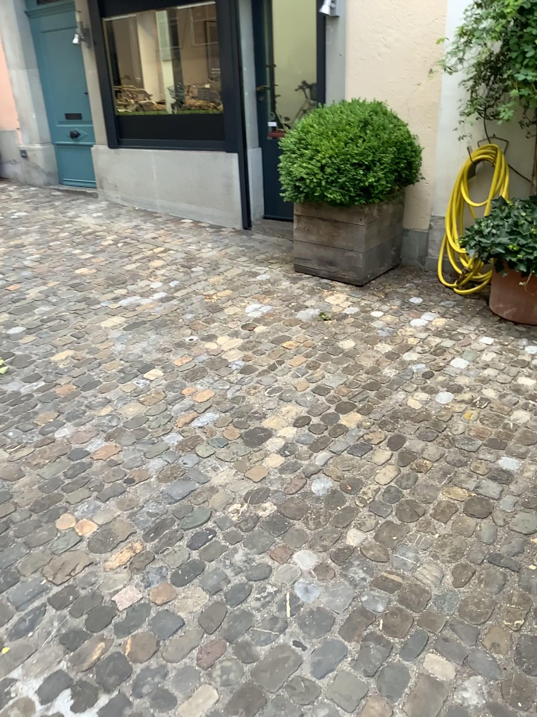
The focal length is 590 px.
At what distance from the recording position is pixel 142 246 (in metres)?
4.98

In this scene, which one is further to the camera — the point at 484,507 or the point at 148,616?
the point at 484,507

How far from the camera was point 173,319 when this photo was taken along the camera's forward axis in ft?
12.0

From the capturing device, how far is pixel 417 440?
2516mm

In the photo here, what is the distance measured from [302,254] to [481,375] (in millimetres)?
1808

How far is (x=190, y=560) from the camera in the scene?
193 cm

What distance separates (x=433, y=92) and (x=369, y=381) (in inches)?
88.0

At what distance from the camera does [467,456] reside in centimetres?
239

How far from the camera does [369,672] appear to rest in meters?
1.56

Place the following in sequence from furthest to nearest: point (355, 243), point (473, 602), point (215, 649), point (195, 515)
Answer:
point (355, 243), point (195, 515), point (473, 602), point (215, 649)

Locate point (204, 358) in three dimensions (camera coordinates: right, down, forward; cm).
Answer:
(-34, 4, 320)

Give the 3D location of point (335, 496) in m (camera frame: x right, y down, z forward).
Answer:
(0.25, 0.54, 2.21)

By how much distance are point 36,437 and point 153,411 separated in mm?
512

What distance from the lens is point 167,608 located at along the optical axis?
5.79 ft

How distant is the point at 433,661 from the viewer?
5.23 ft

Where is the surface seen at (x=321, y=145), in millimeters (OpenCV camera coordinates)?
(342, -1288, 3744)

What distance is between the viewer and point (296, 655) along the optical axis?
5.29 ft

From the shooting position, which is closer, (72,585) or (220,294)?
(72,585)

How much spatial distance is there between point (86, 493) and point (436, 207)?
316 centimetres

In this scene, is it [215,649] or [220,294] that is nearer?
[215,649]

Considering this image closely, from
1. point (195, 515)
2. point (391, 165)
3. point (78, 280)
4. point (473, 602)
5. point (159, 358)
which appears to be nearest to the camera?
point (473, 602)

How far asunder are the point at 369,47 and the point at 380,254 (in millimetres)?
1464

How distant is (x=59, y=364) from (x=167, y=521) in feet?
4.64
